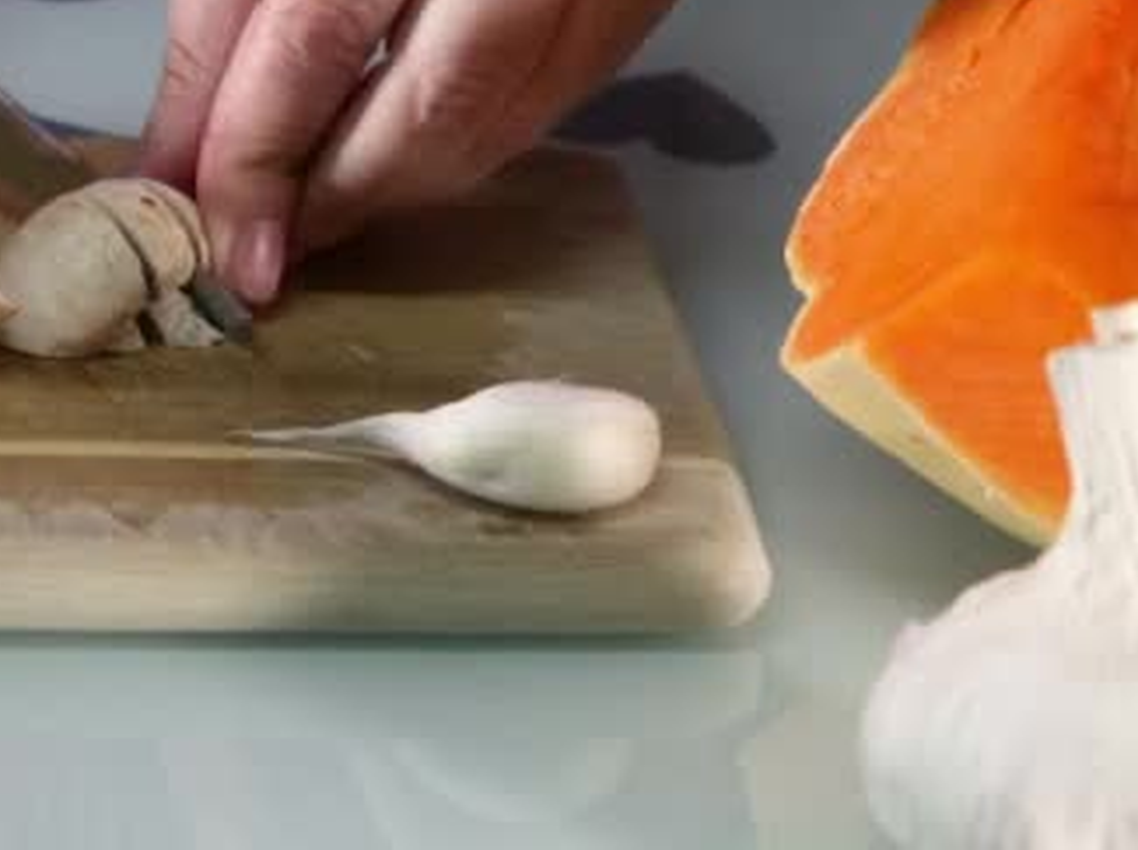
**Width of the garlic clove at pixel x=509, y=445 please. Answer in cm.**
About 1.9 centimetres

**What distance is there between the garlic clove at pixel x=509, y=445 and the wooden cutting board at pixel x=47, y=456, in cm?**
About 7.1 centimetres

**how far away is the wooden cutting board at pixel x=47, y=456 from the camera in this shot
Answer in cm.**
About 73.6 centimetres

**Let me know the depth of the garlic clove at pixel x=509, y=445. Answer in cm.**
About 72.6 centimetres

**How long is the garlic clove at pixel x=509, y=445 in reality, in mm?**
About 65 millimetres

